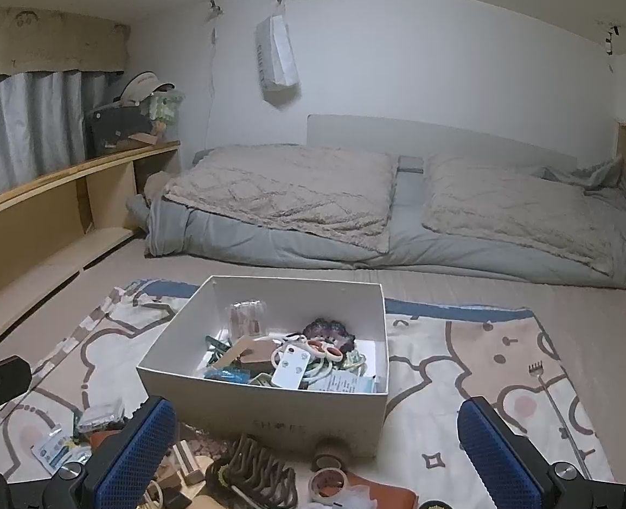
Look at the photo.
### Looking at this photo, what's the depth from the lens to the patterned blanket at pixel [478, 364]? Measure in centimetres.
50.0

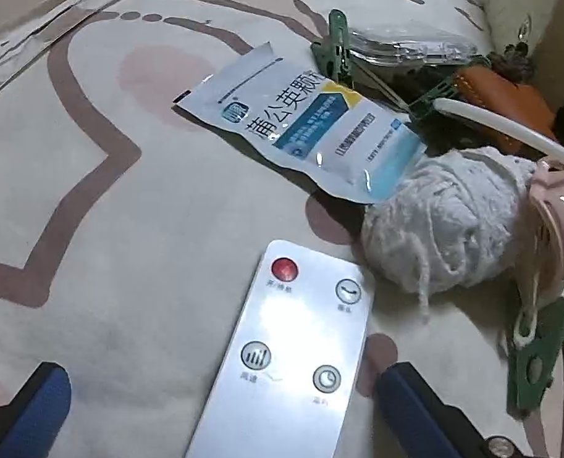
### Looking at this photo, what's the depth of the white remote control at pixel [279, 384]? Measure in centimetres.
10.0

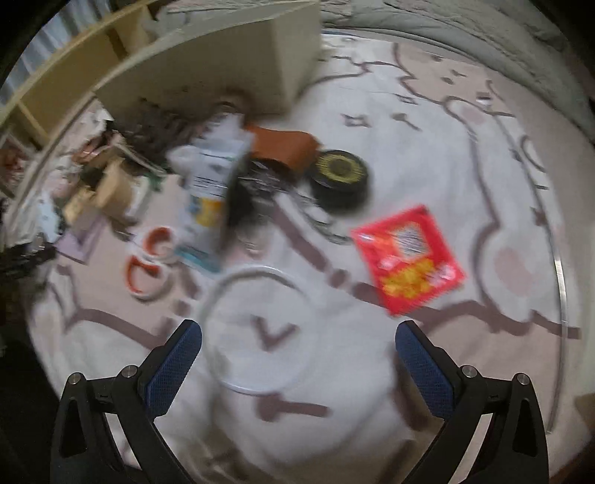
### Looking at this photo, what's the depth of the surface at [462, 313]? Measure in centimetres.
12.5

